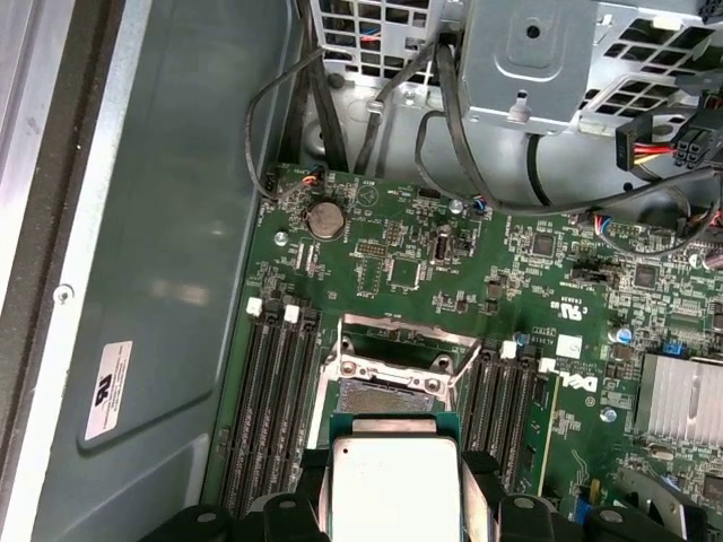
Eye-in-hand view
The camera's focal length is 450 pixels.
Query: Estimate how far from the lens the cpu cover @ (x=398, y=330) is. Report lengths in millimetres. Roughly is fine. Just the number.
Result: 249
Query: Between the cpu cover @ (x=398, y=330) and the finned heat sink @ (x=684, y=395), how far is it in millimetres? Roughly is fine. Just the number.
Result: 152
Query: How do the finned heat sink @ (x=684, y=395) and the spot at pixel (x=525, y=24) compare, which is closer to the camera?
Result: spot at pixel (x=525, y=24)
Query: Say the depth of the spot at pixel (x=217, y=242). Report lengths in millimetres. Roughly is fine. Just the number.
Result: 213
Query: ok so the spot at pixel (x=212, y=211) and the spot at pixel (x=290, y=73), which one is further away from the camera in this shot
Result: spot at pixel (x=290, y=73)
